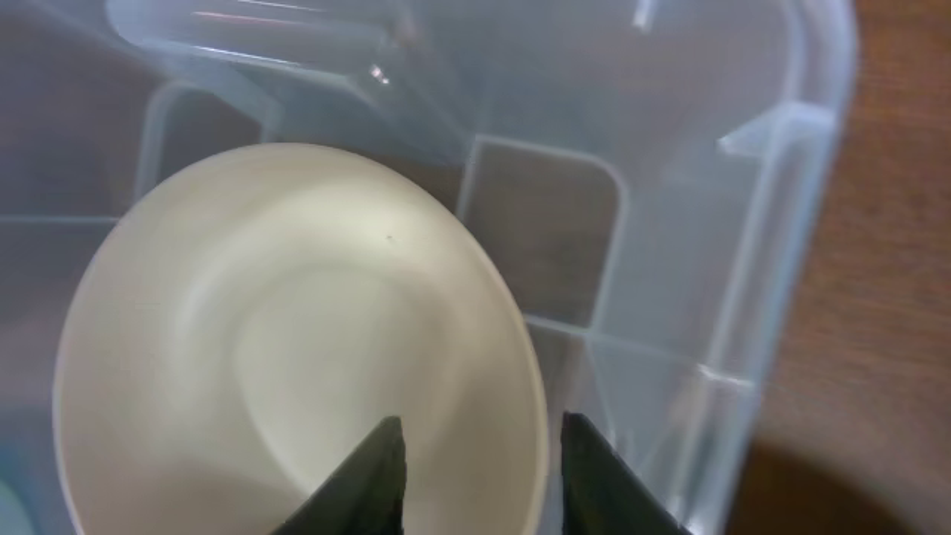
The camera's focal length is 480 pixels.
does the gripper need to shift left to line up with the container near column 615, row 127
No
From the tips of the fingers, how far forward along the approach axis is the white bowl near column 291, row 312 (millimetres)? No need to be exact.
About 122 mm
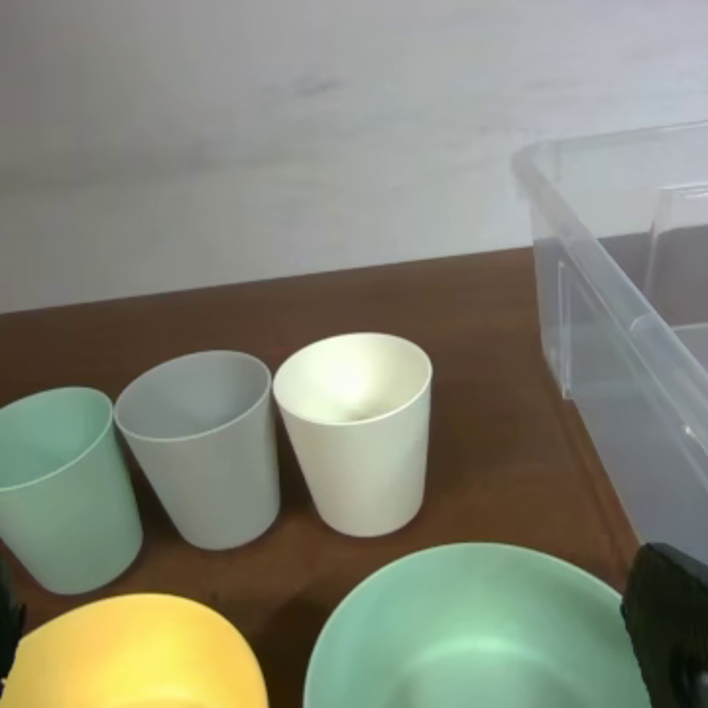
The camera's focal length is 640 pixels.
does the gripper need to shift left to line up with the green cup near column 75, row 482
Yes
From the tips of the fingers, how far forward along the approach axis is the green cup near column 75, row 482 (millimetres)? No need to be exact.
About 156 mm
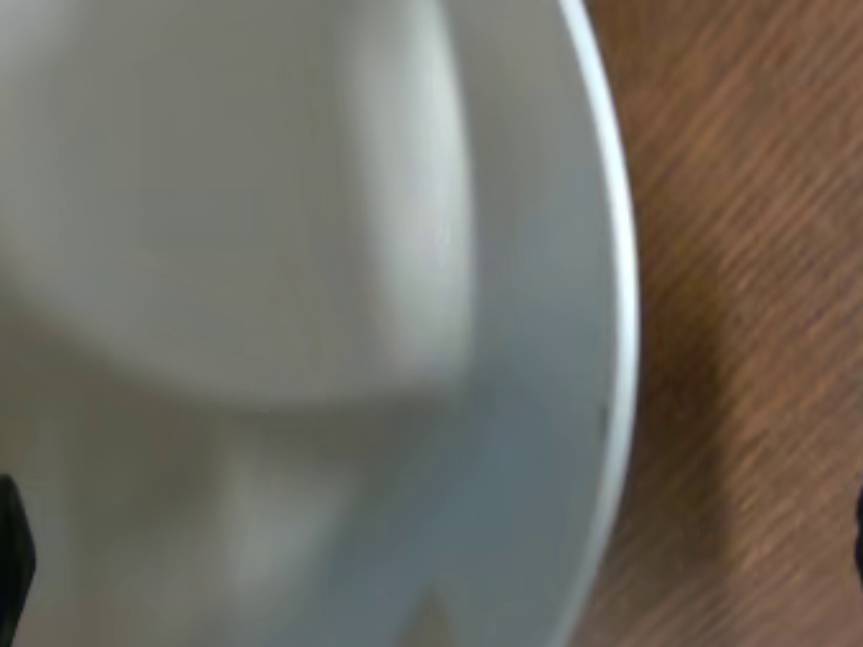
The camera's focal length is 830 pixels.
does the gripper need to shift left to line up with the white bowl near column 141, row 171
Yes
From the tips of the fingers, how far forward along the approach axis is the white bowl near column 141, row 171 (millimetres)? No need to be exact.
About 90 mm
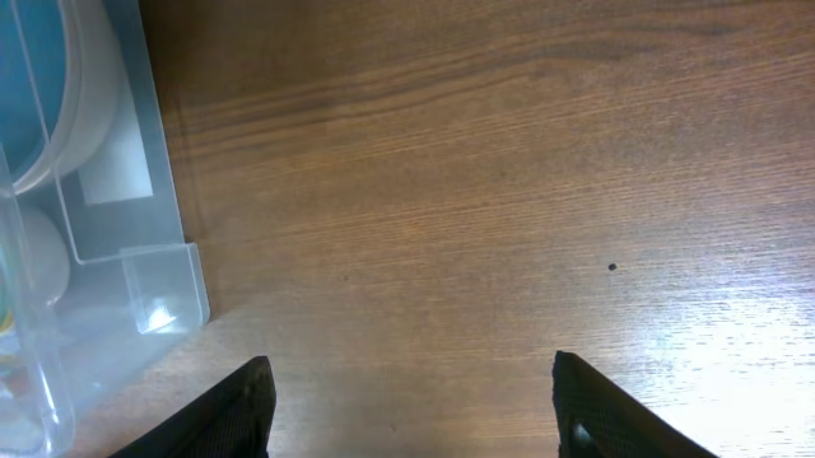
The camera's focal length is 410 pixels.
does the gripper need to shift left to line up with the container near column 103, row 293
Yes
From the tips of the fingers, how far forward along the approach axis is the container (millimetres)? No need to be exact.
About 220 mm
